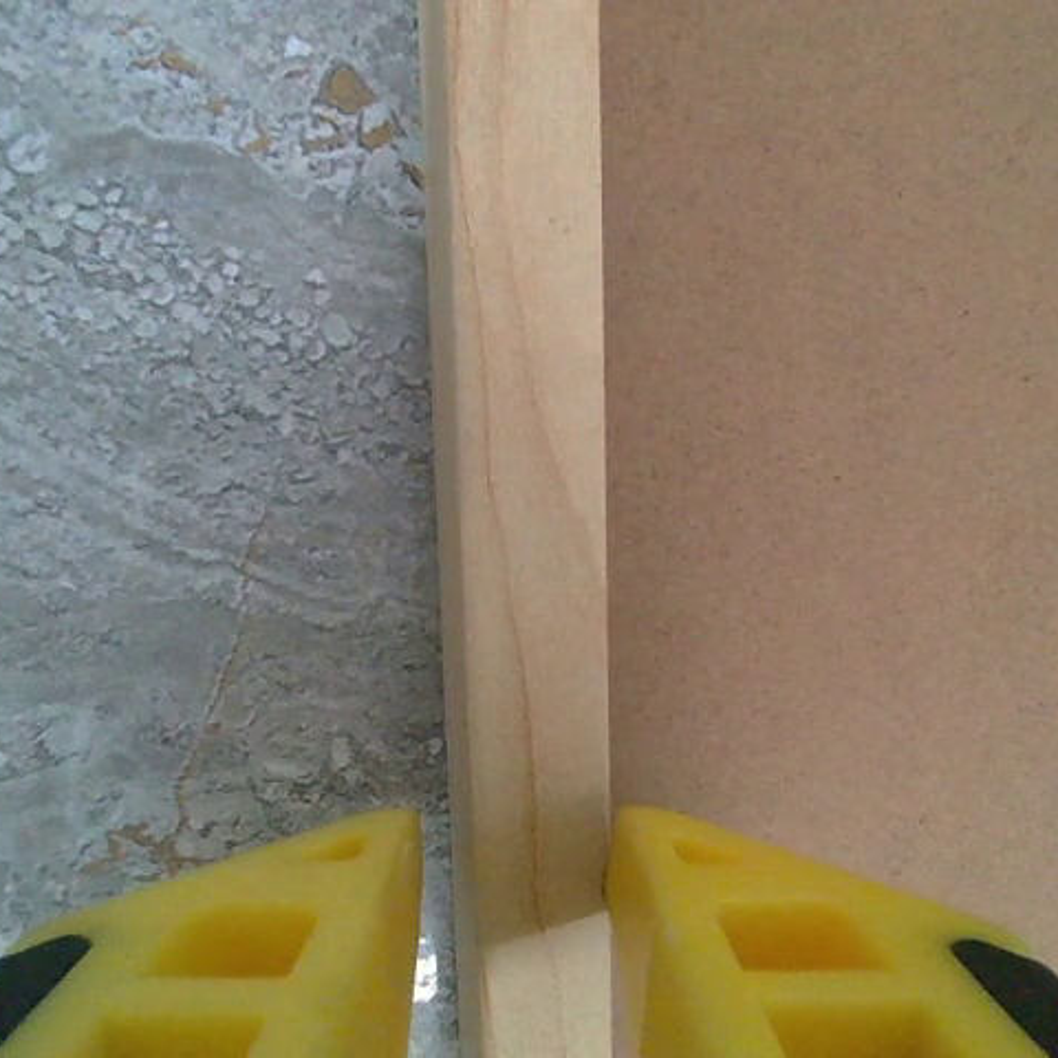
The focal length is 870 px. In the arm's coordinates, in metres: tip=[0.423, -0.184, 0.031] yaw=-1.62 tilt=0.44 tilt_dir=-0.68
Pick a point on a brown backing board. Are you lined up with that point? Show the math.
Brown backing board: at (904, 225)
Where the gripper would land: (518, 855)
Gap right in the image ~ 0.049 m
Gap up in the image ~ 0.069 m
Image right, in the arm's axes = (cos(yaw), sin(yaw)) = (cos(-1.62), sin(-1.62)) = (-0.049, -0.999)
Image up, in the arm's axes = (-sin(yaw), cos(yaw)) = (0.999, -0.049)
Move = gap right * image right + gap up * image up = 0.049 * (-0.049, -0.999) + 0.069 * (0.999, -0.049) = (0.067, -0.052) m
Goal = tip + move = (0.423, -0.184) + (0.067, -0.052) = (0.490, -0.236) m
Distance to move = sqrt(0.067**2 + (-0.052)**2) = 0.085 m
Lined up (within 0.02 m)? 0.085 >= 0.02, so no
